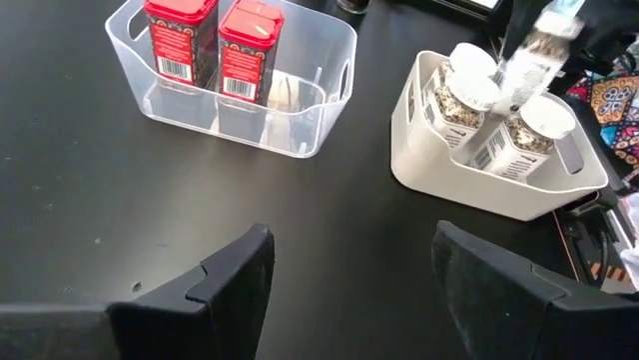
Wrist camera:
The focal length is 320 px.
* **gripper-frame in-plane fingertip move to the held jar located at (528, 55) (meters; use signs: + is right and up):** 0.19, 0.07
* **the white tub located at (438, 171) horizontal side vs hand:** right
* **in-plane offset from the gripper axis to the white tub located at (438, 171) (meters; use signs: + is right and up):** 0.10, -0.04
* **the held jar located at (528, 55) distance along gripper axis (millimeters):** 237
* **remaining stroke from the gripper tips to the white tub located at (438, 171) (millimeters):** 194
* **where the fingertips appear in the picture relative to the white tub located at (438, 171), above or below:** below
